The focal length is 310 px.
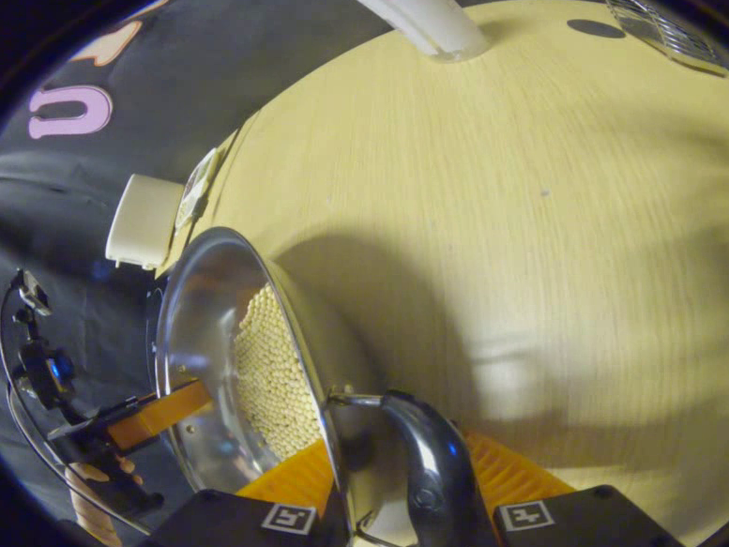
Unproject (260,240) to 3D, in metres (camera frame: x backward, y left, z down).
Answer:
(-0.299, 0.108, -0.040)

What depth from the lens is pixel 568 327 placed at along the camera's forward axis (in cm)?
11.0

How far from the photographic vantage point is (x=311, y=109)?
0.312 meters

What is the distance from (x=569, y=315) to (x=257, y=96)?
0.538 m

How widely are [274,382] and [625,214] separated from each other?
265 mm

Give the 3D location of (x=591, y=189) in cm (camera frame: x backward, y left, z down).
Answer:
(-11.3, -10.9, -5.2)

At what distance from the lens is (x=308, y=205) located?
0.834 feet

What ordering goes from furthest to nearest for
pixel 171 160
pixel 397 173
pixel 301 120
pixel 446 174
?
pixel 171 160 > pixel 301 120 > pixel 397 173 > pixel 446 174

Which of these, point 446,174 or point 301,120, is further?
point 301,120

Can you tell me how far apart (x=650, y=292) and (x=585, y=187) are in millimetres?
66

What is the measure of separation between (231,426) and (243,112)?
1.755 feet

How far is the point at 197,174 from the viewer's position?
52.5cm

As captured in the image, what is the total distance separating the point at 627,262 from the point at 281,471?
0.580ft

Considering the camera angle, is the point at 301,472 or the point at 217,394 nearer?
the point at 301,472

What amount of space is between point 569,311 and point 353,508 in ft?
0.428

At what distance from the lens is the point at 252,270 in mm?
231

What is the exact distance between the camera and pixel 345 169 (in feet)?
0.764

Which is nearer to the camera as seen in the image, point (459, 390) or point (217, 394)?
point (459, 390)

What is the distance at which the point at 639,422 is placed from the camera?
0.242 ft

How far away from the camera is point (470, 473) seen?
0.242 ft

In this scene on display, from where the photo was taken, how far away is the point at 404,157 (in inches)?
7.69

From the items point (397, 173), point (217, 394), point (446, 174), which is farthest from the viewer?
point (217, 394)

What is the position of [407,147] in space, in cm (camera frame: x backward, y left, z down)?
(-19.6, -2.7, -10.2)
